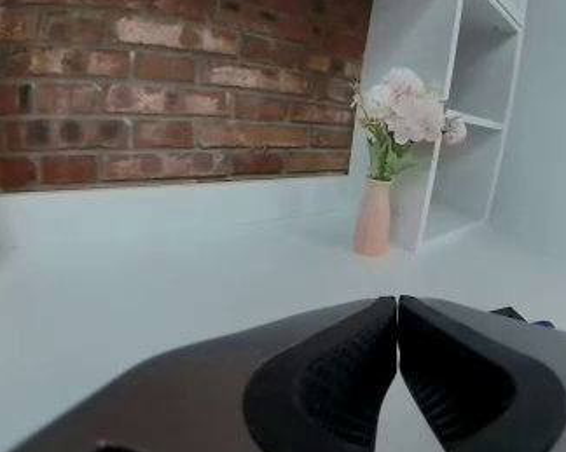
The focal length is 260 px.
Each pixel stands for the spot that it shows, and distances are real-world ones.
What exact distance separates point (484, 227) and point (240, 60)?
658 millimetres

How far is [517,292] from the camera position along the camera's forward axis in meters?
0.303

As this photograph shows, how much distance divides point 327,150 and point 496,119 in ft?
1.383

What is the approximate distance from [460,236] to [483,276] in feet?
0.482

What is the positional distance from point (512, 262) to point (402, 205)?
24.3 centimetres

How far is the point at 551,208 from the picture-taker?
517mm

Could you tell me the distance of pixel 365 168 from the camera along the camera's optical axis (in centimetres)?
52.5

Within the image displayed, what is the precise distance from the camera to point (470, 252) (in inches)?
16.45

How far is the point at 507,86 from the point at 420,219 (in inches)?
15.22

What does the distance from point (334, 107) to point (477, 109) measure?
357 millimetres

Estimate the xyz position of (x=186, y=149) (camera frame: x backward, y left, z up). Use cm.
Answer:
(-51.6, 19.0, 13.7)

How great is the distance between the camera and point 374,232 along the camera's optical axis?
16.05 inches

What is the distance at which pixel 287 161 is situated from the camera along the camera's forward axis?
1.972 ft

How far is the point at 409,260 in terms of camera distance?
1.342 ft

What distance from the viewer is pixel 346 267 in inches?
15.79

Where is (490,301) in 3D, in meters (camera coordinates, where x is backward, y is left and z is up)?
(-0.299, -0.276, -0.125)

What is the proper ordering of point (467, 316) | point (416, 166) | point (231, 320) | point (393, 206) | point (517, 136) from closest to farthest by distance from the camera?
1. point (467, 316)
2. point (231, 320)
3. point (416, 166)
4. point (393, 206)
5. point (517, 136)

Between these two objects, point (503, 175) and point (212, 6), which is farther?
point (503, 175)

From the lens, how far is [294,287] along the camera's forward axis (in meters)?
0.366

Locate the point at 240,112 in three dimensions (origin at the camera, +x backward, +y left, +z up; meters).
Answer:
(-0.520, 0.095, 0.219)

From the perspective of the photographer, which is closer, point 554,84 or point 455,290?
point 455,290

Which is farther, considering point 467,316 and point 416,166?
point 416,166

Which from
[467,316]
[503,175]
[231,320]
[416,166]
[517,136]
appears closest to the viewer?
[467,316]
